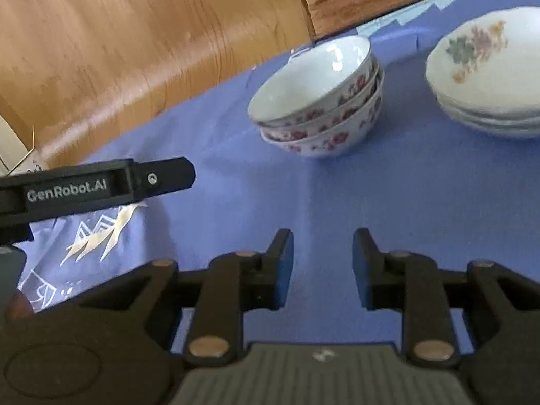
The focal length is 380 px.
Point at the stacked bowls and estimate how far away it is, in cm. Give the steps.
Pixel: (319, 106)
Endpoints: (259, 130), (383, 74)
Size in pixels = √((383 - 259)² + (130 - 74)²) = 136 px
True size ≈ 8.3 cm
Distance from the camera = focal length × true size / size in pixels = 380 × 8.3 / 136 = 23.2 cm
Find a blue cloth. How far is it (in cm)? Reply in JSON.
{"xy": [485, 228], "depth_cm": 15.4}
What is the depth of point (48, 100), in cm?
65.5
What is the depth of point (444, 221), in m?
0.17
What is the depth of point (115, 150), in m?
0.54
